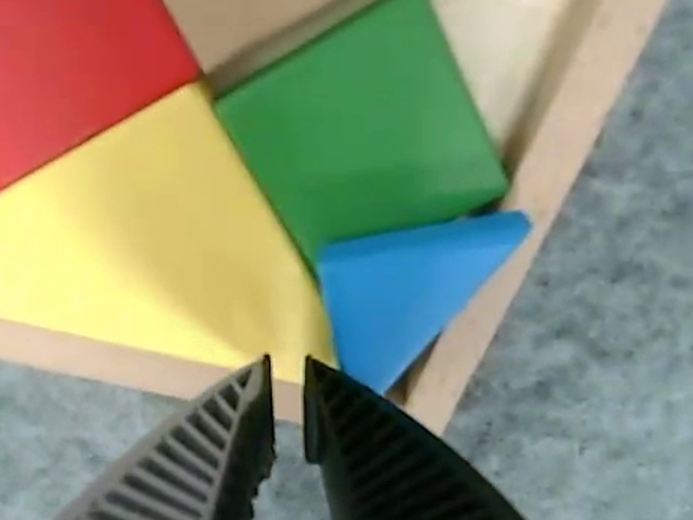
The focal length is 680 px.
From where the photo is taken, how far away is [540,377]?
14.5 cm

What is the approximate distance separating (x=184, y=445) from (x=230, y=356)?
2.9 cm

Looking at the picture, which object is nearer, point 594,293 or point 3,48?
point 3,48

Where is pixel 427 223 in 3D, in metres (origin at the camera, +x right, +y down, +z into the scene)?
(0.014, -0.006, 0.116)

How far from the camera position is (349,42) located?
0.102m

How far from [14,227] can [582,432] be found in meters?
0.124

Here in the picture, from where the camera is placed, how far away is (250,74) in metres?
0.107

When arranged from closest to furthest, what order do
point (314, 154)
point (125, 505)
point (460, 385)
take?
point (125, 505), point (314, 154), point (460, 385)

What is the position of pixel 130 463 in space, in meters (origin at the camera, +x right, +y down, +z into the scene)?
(-0.030, 0.028, 0.093)

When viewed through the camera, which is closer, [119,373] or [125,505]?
[125,505]

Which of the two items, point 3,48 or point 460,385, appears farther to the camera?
point 460,385

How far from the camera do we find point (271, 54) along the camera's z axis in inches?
4.22

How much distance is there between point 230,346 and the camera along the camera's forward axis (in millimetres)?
125

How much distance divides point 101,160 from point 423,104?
0.051 m

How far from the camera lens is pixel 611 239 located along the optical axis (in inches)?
5.15

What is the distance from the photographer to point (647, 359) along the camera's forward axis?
0.473 feet

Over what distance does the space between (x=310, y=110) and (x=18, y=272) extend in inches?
2.24

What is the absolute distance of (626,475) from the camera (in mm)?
160

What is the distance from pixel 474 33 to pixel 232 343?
0.222 feet

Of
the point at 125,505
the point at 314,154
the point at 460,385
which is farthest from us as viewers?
the point at 460,385

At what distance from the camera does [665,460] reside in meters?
0.158

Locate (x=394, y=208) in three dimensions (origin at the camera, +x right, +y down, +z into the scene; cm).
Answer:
(0.8, -0.9, 11.4)
